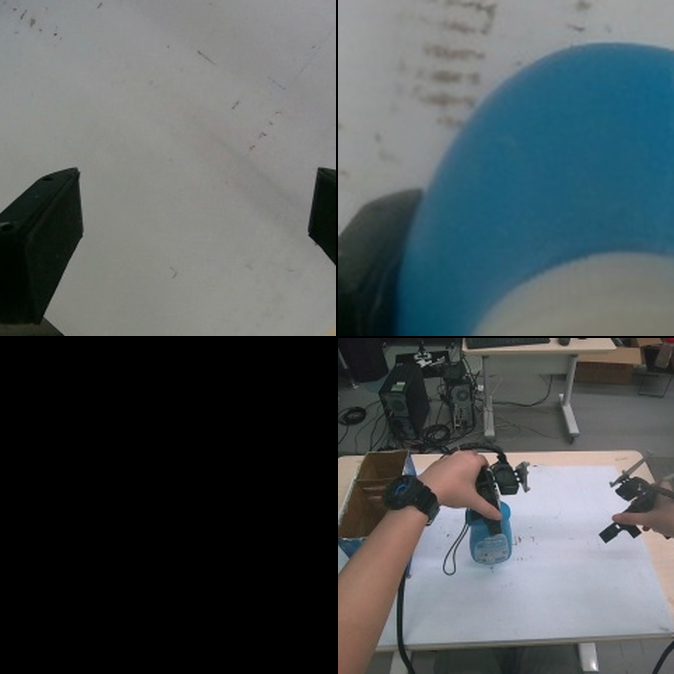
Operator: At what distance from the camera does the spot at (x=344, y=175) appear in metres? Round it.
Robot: 0.28 metres
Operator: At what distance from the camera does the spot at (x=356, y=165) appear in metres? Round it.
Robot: 0.28 metres
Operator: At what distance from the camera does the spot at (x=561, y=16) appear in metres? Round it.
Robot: 0.26 metres
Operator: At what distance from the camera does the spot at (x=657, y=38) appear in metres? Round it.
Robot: 0.25 metres
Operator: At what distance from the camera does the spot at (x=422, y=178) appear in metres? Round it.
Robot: 0.27 metres
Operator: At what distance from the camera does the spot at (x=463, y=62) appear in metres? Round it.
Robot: 0.26 metres
